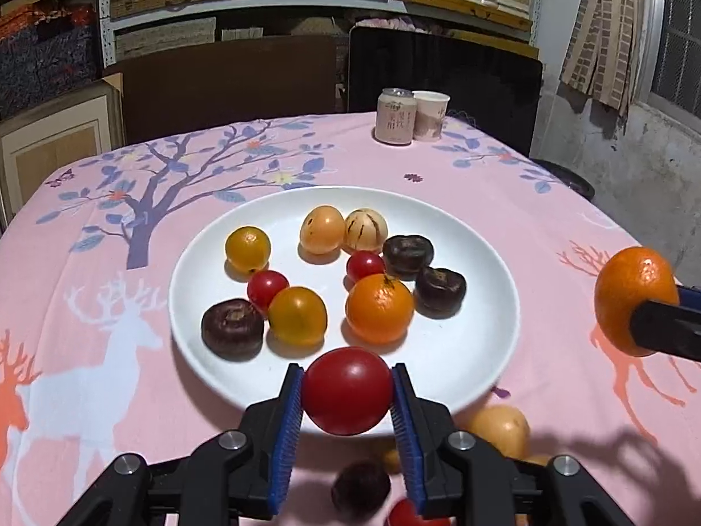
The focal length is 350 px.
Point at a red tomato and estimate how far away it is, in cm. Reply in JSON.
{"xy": [346, 390], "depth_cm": 10.4}
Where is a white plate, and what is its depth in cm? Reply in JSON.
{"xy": [488, 346], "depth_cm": 22.4}
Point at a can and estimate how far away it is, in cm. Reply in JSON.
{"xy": [395, 115], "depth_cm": 51.5}
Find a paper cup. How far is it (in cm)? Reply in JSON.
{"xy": [429, 115], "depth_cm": 54.0}
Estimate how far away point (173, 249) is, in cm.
31.2
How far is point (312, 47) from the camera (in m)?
1.099
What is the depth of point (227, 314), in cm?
21.5
